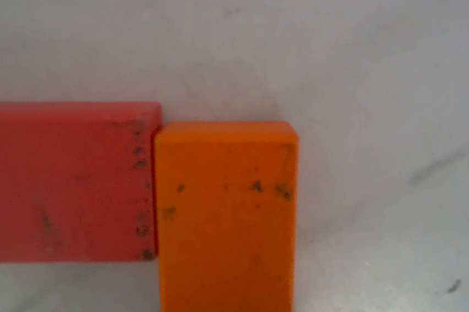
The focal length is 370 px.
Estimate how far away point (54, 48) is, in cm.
7.9
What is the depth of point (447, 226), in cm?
8.9
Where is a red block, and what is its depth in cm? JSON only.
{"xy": [0, 182], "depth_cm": 7.2}
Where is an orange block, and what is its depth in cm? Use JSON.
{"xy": [225, 223], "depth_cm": 7.2}
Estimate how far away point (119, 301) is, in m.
0.093
